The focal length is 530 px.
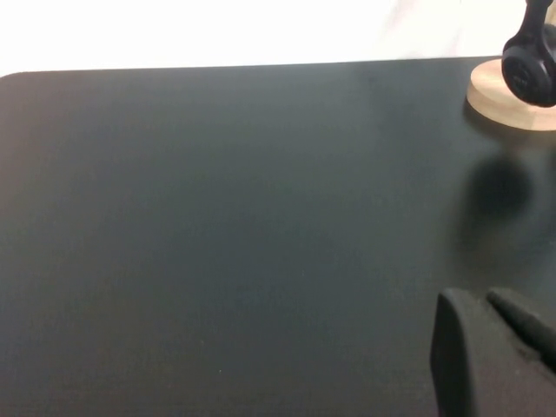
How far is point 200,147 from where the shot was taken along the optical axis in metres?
0.49

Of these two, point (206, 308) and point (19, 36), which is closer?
point (206, 308)

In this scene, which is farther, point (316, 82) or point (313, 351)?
point (316, 82)

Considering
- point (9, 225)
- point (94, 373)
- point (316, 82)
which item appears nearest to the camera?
point (94, 373)

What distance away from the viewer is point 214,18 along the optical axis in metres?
0.65

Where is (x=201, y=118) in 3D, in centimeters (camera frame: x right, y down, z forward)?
(-8.1, -9.7, 54.0)

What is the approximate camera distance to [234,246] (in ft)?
1.22

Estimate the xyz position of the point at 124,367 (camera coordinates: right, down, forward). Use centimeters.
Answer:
(-8.6, 8.5, 29.3)

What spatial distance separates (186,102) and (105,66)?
17.6cm

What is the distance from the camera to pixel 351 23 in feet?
2.15

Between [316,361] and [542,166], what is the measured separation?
272mm

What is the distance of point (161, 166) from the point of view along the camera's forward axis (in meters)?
0.47

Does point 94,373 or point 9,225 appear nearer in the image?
point 94,373

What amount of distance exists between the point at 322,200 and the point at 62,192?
0.710 feet

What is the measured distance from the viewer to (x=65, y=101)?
0.59 m

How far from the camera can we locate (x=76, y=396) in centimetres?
28.1

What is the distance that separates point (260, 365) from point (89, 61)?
0.53 meters

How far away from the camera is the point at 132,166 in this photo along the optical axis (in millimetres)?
469

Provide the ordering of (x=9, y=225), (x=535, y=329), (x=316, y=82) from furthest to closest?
(x=316, y=82), (x=9, y=225), (x=535, y=329)

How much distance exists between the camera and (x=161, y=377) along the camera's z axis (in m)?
0.29

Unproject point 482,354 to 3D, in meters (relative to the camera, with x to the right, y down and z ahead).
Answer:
(0.033, 0.023, 0.087)

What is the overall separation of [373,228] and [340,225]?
24 millimetres

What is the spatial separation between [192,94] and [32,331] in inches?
13.46
